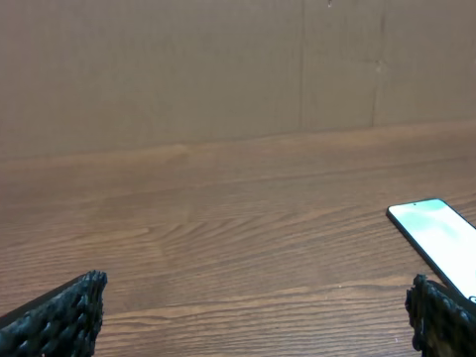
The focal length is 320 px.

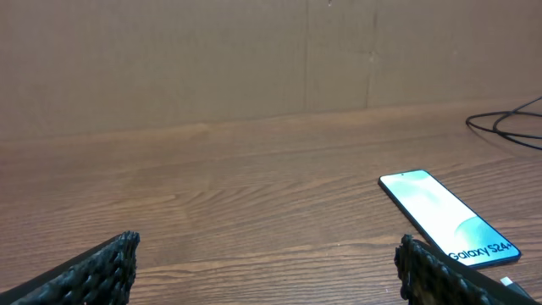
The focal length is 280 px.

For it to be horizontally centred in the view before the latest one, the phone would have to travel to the left.
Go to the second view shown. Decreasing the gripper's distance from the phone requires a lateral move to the right.
